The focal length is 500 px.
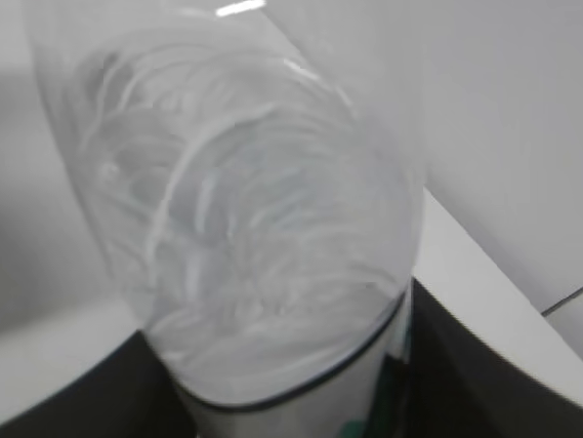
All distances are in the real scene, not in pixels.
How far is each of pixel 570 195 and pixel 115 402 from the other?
1.157ft

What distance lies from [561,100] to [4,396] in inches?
13.67

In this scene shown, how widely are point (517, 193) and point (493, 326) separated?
0.103m

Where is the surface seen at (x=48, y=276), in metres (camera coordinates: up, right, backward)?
(-0.023, -0.100, -0.213)

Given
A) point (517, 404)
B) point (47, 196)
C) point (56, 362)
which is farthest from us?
point (47, 196)

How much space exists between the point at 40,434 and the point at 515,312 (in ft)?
1.148

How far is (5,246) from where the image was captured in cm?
21.2

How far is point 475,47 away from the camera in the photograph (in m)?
0.357

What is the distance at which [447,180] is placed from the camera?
403mm

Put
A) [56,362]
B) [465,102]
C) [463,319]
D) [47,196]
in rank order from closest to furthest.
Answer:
[56,362], [47,196], [463,319], [465,102]

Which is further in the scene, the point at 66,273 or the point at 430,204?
the point at 430,204

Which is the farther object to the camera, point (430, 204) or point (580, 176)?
point (430, 204)

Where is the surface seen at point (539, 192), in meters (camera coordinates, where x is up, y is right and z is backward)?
(0.019, 0.178, -0.360)

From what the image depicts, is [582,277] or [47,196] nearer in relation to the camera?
[47,196]

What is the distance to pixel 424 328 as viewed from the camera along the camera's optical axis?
0.299 ft

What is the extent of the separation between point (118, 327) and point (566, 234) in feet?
1.001

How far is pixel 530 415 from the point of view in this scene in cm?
6.6

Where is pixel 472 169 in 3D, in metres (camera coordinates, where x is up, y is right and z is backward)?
(0.038, 0.141, -0.387)

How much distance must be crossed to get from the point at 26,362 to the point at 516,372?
6.80 inches

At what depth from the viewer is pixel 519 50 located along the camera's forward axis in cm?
33.9

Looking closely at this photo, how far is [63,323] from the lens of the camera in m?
0.203

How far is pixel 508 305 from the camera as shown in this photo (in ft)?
1.175

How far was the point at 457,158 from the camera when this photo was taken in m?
0.392
